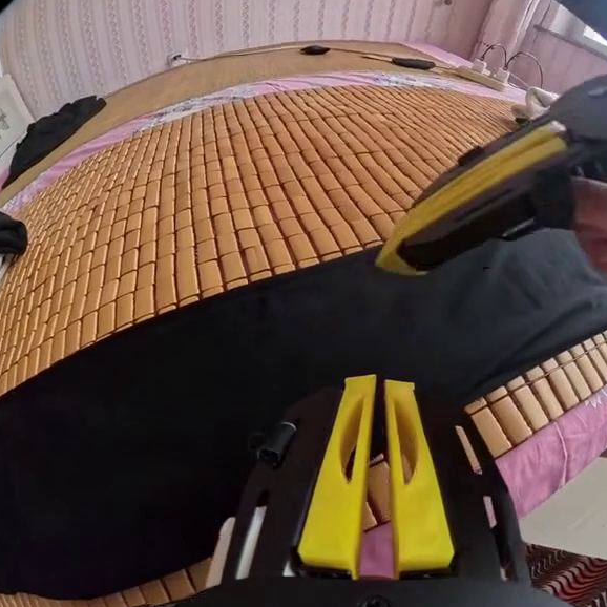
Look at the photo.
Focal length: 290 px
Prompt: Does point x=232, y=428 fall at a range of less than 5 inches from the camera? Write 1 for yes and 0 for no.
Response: 0

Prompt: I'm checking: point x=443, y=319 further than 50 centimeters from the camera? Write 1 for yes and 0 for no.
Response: 0

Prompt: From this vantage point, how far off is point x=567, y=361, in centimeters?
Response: 21.4 centimeters

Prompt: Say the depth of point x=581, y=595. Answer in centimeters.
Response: 12.8 centimeters

